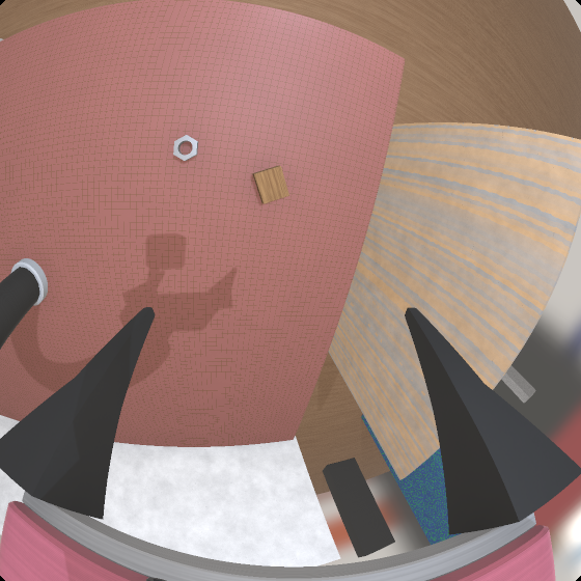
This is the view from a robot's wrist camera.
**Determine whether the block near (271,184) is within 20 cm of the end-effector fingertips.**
No.

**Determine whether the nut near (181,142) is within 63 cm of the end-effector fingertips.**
Yes.

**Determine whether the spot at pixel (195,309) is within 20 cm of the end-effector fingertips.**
No.

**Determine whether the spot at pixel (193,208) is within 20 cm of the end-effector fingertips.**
No.

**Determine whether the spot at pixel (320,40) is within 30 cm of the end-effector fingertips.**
No.

